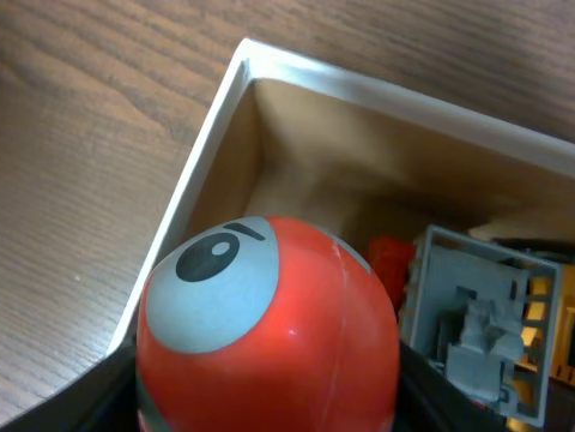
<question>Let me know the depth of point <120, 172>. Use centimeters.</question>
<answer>Around 19.5 centimeters.</answer>
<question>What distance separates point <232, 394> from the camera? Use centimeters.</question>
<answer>Estimated at 6.2 centimeters.</answer>
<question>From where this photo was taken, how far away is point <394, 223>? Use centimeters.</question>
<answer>Looks like 19.0 centimeters.</answer>
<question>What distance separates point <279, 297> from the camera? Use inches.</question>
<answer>2.7 inches.</answer>
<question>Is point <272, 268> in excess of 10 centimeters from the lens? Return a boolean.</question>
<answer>False</answer>
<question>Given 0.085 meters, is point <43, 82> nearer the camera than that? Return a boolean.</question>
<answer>False</answer>
